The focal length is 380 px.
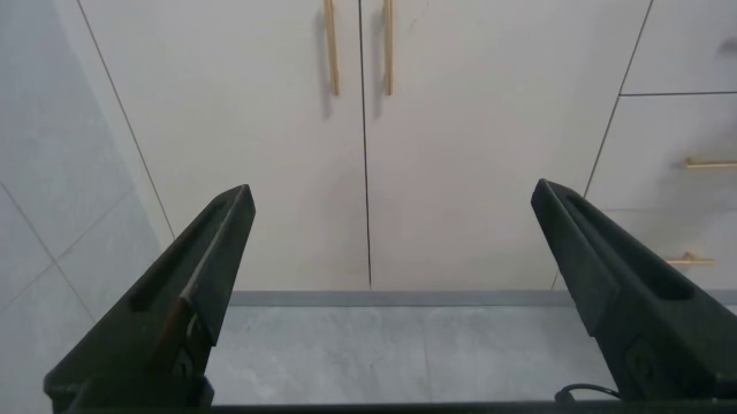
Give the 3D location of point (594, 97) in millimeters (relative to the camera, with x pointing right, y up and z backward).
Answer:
(359, 177, -578)

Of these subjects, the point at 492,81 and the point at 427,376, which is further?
the point at 427,376

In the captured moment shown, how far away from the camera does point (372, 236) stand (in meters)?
0.74

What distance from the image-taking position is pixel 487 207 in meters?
0.70

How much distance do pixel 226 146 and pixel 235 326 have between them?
471 millimetres

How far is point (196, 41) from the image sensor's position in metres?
0.53

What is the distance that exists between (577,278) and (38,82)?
0.63m

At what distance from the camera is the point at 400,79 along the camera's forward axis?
0.56 m

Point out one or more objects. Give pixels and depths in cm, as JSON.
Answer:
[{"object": "cabinet doors", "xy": [363, 137], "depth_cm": 61.6}]

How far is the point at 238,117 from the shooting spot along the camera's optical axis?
59.3 centimetres

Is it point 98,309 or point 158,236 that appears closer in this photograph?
point 98,309

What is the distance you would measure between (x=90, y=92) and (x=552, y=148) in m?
0.74

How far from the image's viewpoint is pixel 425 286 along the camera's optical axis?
831 mm

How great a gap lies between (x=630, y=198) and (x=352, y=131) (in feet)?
1.76

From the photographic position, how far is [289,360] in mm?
828

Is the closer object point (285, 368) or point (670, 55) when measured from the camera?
point (670, 55)

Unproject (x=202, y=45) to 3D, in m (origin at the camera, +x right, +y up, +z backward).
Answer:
(-0.231, 0.235, -0.530)

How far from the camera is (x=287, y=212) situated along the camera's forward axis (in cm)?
70.5
